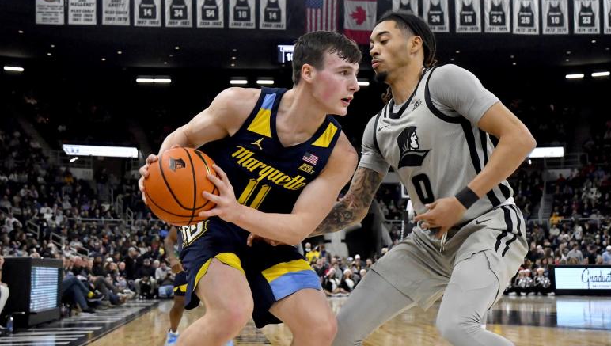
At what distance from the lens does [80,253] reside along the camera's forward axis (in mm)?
20278

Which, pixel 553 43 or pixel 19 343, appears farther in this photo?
pixel 553 43

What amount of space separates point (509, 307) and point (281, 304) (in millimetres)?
13405

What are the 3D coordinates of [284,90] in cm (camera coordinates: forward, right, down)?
(369, -11, -45)

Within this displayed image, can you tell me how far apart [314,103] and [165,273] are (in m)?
17.1

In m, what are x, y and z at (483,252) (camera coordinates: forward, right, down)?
(3.19, 0.85, 0.38)

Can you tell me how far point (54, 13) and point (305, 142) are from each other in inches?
770

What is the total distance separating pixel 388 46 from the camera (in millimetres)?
3727

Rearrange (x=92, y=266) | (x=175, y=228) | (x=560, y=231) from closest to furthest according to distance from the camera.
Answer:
(x=175, y=228) < (x=92, y=266) < (x=560, y=231)

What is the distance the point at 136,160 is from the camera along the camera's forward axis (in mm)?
34328

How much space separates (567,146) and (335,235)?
1292cm

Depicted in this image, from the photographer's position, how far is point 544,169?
33.0 meters

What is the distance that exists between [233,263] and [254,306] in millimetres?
288

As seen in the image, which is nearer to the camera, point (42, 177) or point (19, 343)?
point (19, 343)

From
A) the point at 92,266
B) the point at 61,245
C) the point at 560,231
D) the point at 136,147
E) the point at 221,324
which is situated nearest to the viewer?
the point at 221,324

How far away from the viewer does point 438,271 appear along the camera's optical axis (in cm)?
354

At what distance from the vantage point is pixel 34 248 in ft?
54.9

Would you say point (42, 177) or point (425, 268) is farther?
point (42, 177)

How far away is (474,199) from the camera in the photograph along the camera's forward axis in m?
3.16

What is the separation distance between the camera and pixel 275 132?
346 cm

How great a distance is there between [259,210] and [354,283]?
17815 millimetres

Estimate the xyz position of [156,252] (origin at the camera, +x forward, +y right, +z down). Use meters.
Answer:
(21.53, -4.76, 2.55)

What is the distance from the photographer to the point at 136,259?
20063mm
